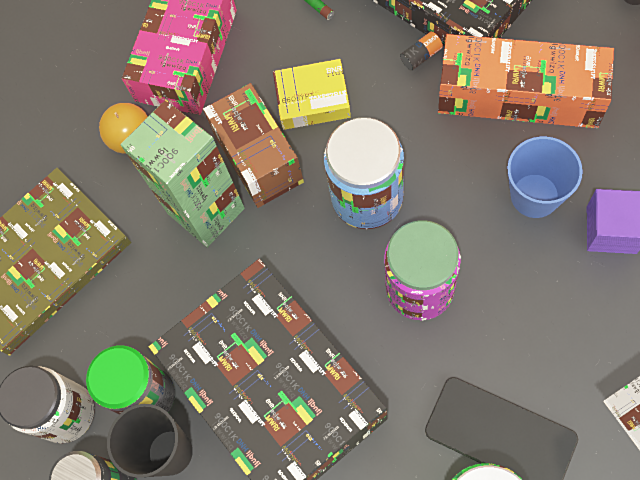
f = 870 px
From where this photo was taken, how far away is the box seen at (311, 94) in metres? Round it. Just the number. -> 1.10
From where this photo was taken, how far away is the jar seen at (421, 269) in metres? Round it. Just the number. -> 0.90
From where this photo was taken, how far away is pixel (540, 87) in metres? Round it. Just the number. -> 1.02
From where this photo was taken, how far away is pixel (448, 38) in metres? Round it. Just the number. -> 1.06
